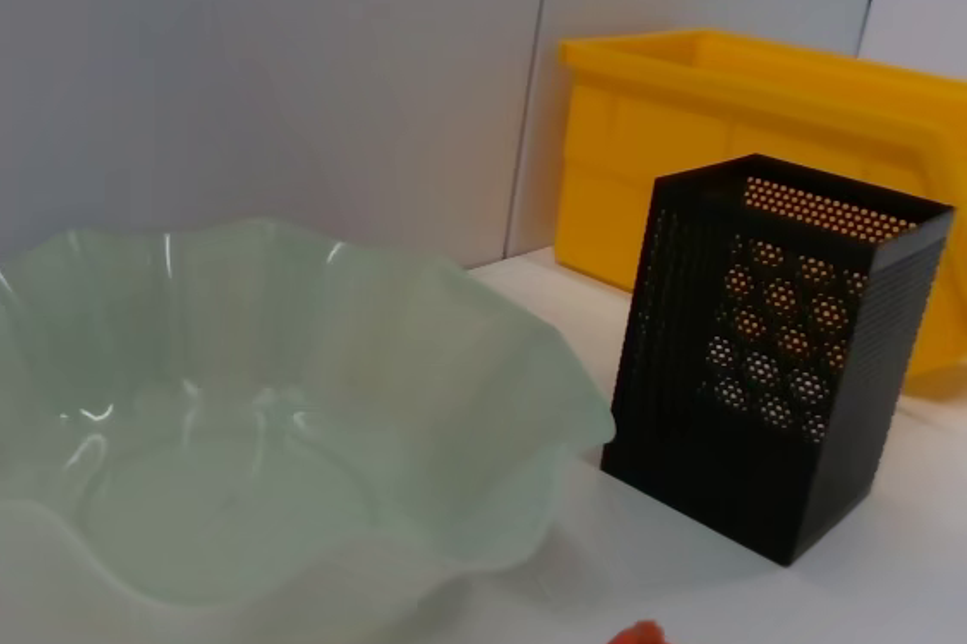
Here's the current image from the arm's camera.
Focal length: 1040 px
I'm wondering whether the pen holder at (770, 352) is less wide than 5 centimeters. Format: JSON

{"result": false}

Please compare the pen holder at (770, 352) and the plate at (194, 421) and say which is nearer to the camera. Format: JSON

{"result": "pen holder"}

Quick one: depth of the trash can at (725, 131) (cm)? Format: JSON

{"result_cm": 47.8}

